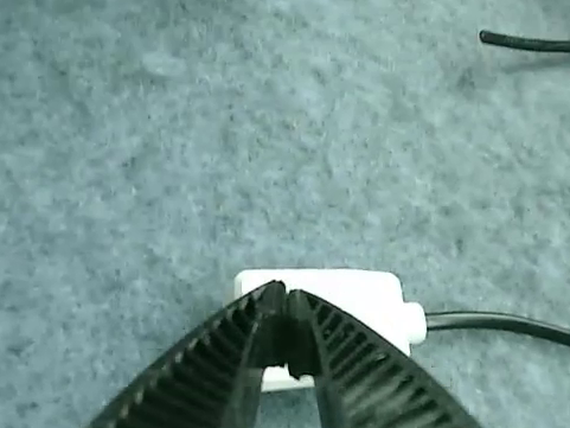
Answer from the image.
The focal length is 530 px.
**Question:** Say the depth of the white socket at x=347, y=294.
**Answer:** 0.145 metres

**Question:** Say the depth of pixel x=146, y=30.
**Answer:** 0.192 metres

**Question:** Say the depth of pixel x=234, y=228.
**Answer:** 0.168 metres

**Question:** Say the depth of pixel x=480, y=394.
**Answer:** 0.159 metres

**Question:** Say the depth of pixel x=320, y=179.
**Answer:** 0.179 metres

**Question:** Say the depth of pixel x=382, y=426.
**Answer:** 0.083 metres

